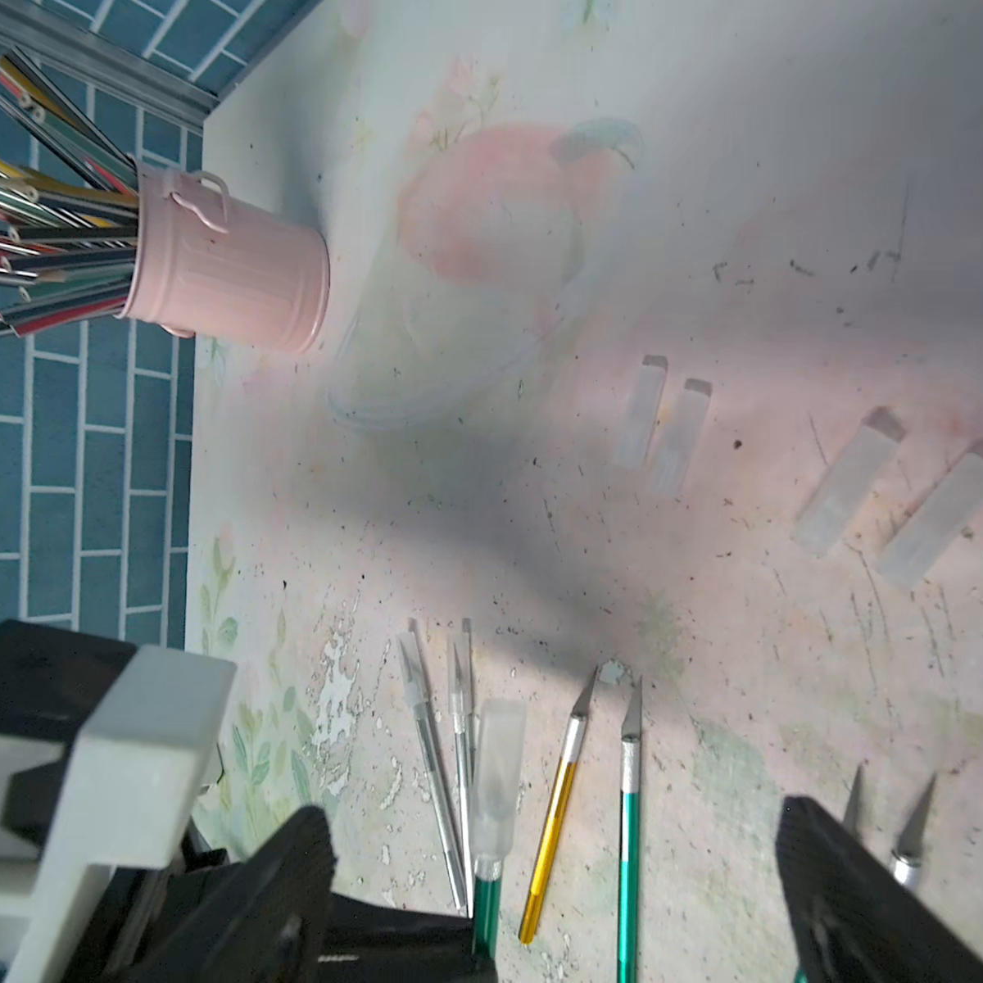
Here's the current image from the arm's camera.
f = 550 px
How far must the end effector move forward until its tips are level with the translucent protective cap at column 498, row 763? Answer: 134 millimeters
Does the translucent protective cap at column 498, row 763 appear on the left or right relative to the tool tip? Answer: left
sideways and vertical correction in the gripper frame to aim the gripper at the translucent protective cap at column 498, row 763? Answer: left: 22 millimeters, down: 144 millimeters
